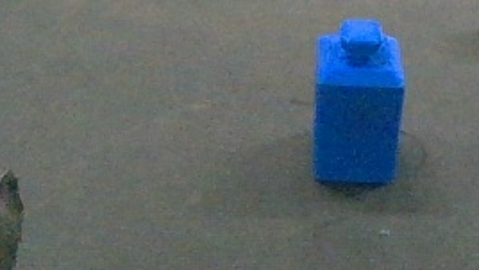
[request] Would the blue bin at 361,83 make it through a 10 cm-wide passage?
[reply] yep
